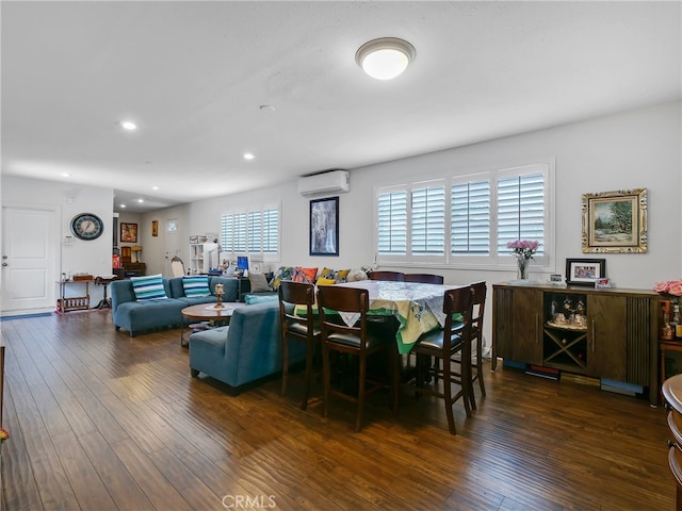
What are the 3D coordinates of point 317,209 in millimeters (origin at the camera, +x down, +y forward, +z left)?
(-821, 5961, 424)

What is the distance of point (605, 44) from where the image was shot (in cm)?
217

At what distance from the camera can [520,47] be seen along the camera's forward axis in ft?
7.25

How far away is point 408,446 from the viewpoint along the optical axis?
83.4 inches

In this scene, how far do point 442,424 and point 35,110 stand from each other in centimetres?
456

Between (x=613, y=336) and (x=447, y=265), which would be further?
(x=447, y=265)

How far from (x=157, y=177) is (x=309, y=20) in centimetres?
520

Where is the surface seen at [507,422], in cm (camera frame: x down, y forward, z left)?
(120, 243, -120)

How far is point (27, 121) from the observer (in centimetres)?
353

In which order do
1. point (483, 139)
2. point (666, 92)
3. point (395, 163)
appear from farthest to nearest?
point (395, 163) → point (483, 139) → point (666, 92)

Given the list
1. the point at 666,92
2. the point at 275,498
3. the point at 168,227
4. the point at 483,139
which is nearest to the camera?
the point at 275,498

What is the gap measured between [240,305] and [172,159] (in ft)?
7.81

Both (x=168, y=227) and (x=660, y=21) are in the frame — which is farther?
(x=168, y=227)

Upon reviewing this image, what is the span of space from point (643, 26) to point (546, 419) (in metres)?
2.63

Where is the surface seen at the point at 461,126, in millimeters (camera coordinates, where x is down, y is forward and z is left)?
(-1368, 3559, -1278)

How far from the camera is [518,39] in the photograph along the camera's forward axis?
2133 mm

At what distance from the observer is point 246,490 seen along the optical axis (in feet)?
5.67

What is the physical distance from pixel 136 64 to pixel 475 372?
3988mm

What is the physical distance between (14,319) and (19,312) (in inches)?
19.7

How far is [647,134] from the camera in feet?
10.2

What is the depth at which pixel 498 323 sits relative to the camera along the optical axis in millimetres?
3533

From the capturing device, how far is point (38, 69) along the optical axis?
250cm

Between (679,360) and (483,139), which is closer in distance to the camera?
(679,360)
